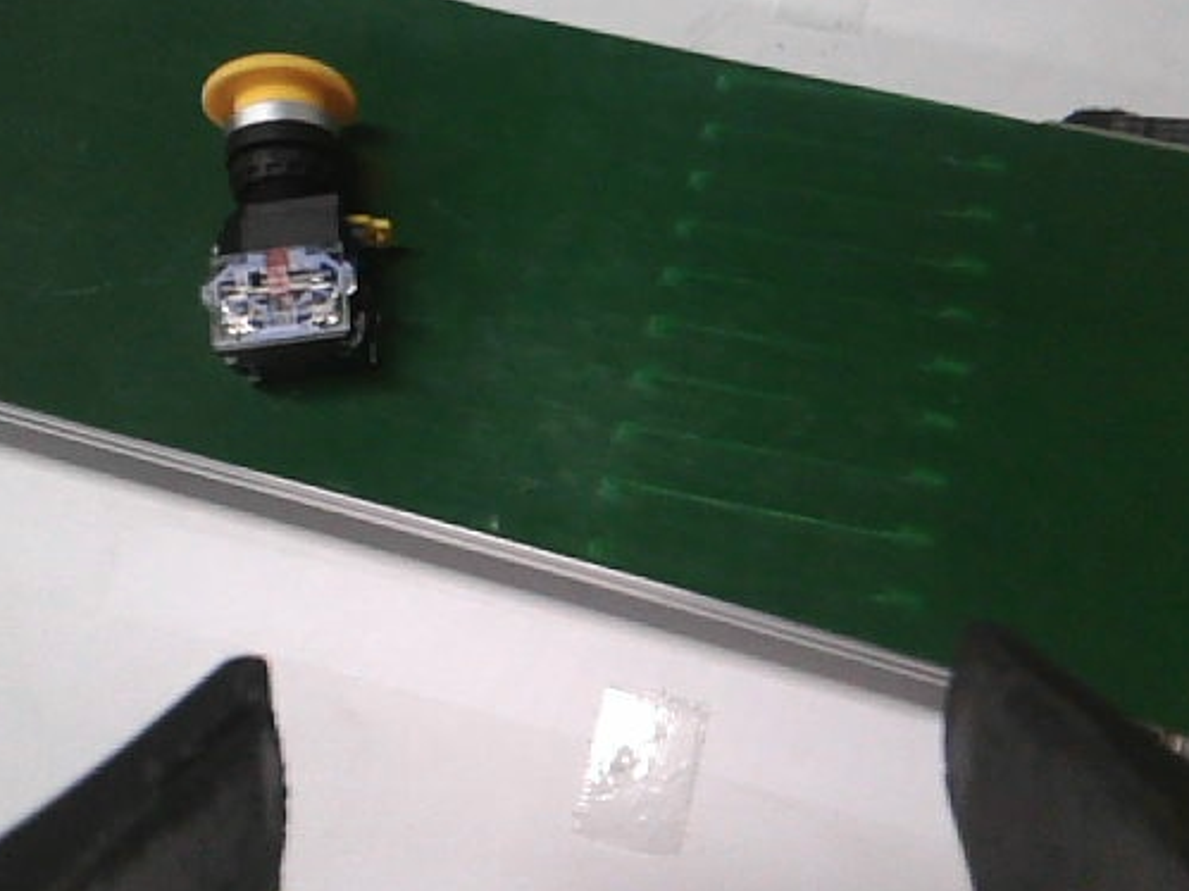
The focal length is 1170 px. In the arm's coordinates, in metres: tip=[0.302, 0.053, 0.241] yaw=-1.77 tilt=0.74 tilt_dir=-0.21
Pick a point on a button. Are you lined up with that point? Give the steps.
Button: at (279, 227)
Where the gripper would land, going straight down: (631, 831)
Error right in the picture ≈ -0.084 m
Error up in the picture ≈ 0.142 m
Picture right, in the arm's axes = (cos(yaw), sin(yaw)) = (cos(-1.77), sin(-1.77)) = (-0.198, -0.980)
Picture up, in the arm's axes = (-sin(yaw), cos(yaw)) = (0.980, -0.198)
Move = error right × picture right + error up × picture up = -0.084 × (-0.198, -0.980) + 0.142 × (0.980, -0.198) = (0.156, 0.054) m
Target = tip + move = (0.302, 0.053) + (0.156, 0.054) = (0.458, 0.107) m
Distance to move = √(0.156² + 0.054²) = 0.165 m
Lined up (within 0.02 m)? 0.165 ≥ 0.02, so no
